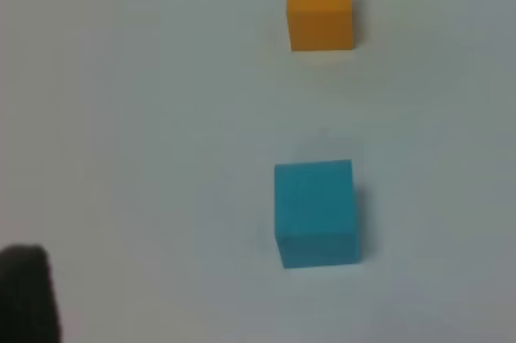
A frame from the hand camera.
If the hand keeps moving straight where it points, how far until the fingertips are level with the blue block at 315,198? A rough figure will do.
About 187 millimetres.
Sideways distance, fingertips to the blue block at 315,198? A rough figure will do.
Approximately 2 millimetres to the left.
whats the distance to the small orange matte cube at 320,2 from the gripper fingers
A rough figure will do.
I estimate 297 millimetres.
